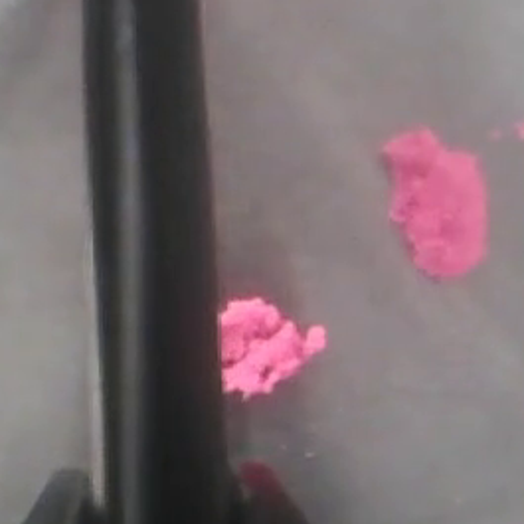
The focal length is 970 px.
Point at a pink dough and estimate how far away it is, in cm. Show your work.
Location: (439, 210)
Edge pixels: (429, 129), (447, 278)
Apparent size = sqrt((447 - 429)**2 + (278 - 129)**2) = 150 px
Real size ~ 2.2 cm
Depth = focal length * real size / apparent size = 970 * 2.2 / 150 = 14.2 cm
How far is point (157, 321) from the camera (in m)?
0.11
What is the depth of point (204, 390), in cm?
10.9
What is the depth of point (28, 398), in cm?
14.4
